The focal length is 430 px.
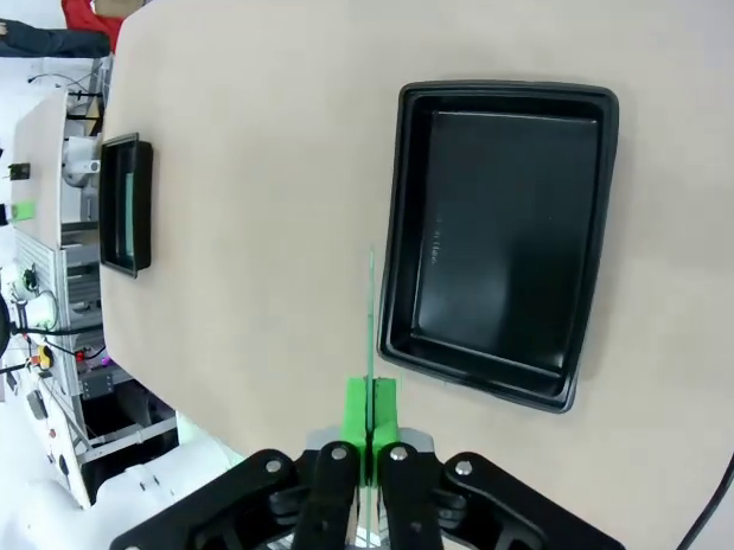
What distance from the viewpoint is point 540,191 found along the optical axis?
0.820ft

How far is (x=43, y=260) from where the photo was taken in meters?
1.36

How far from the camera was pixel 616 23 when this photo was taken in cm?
20.5

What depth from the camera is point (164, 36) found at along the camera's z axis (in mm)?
471

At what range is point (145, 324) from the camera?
0.55m

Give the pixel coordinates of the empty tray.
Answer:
(499, 266)

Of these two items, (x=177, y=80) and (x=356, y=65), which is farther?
(x=177, y=80)

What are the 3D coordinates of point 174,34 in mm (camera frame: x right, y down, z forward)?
(-251, -318, 455)

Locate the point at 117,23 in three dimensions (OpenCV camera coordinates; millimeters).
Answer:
(-1546, -1591, 1988)

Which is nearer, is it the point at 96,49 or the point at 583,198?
the point at 583,198

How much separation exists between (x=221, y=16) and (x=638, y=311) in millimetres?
494

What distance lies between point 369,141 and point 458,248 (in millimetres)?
109

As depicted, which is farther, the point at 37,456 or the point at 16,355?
the point at 37,456

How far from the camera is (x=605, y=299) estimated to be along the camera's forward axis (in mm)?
235

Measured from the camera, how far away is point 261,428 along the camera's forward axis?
1.403 ft

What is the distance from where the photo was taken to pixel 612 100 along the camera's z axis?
192mm

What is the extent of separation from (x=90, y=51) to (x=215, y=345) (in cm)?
273.3

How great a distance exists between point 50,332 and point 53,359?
8.79 inches
